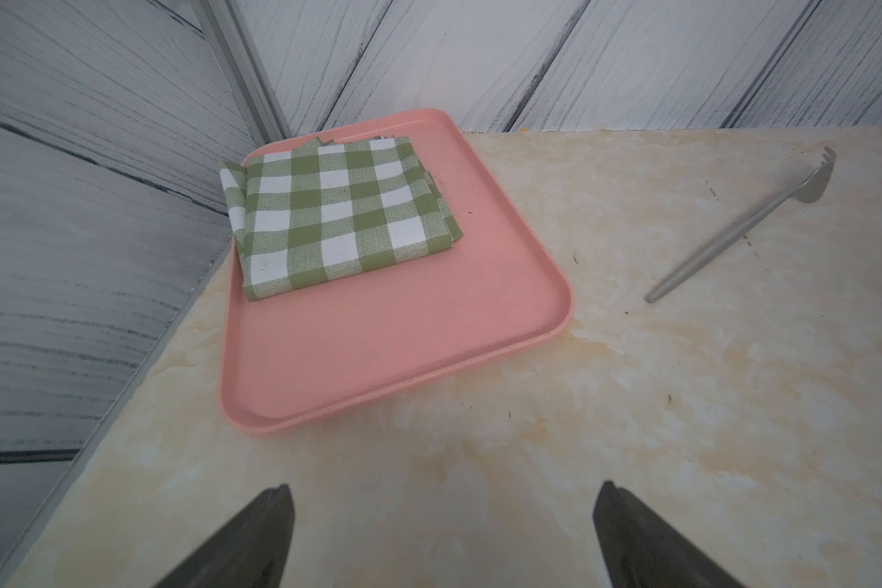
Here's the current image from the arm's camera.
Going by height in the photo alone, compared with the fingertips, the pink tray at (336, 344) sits higher.
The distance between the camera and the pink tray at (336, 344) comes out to 207 mm.
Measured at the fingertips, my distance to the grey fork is 365 mm.
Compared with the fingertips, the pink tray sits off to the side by 59 mm to the left.
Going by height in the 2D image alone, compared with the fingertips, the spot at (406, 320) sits higher.
